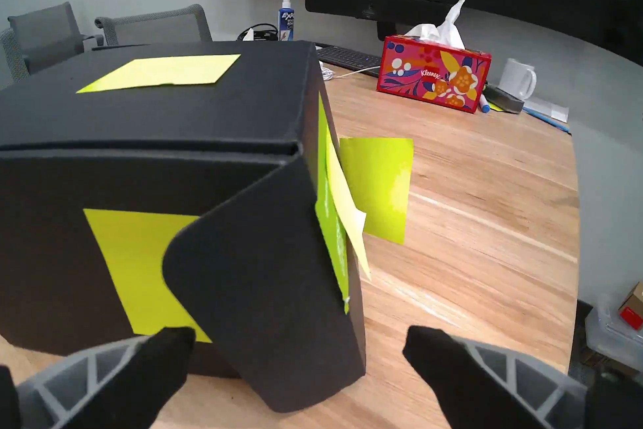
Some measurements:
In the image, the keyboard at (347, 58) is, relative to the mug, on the left.
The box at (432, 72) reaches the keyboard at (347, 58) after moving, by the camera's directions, 13.9 centimeters to the left, 20.6 centimeters up and 29.9 centimeters forward.
